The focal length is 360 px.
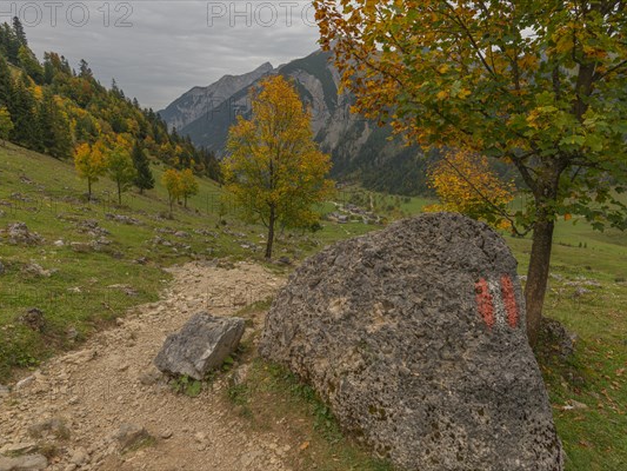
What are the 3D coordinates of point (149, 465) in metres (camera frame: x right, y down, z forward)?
(-3.16, 4.45, 7.10)

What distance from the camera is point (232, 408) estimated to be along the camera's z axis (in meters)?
8.57

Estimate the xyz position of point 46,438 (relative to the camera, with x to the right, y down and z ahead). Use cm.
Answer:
(-563, 428, 780)

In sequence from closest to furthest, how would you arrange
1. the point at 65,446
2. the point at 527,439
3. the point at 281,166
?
the point at 527,439 → the point at 65,446 → the point at 281,166

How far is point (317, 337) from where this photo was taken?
27.4 ft

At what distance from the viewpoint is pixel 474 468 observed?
6167 mm

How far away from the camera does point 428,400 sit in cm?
671

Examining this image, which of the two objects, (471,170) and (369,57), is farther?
(471,170)

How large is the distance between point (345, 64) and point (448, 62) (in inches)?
87.0

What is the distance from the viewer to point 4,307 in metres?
12.3

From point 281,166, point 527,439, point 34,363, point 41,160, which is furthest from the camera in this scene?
point 41,160

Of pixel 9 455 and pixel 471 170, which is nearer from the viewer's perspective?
pixel 9 455

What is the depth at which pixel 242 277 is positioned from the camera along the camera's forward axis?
21736 mm

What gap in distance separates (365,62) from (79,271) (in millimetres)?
16740

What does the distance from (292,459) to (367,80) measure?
8229mm

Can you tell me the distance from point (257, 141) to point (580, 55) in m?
22.3

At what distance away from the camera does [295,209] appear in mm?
28512

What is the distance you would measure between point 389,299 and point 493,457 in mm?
3265

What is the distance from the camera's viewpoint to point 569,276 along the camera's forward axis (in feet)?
143

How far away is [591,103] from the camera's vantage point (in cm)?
631

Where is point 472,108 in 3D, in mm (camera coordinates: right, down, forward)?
(3136, -2494, 7084)

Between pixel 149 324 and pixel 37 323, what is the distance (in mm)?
3507

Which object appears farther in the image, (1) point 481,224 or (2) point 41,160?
(2) point 41,160
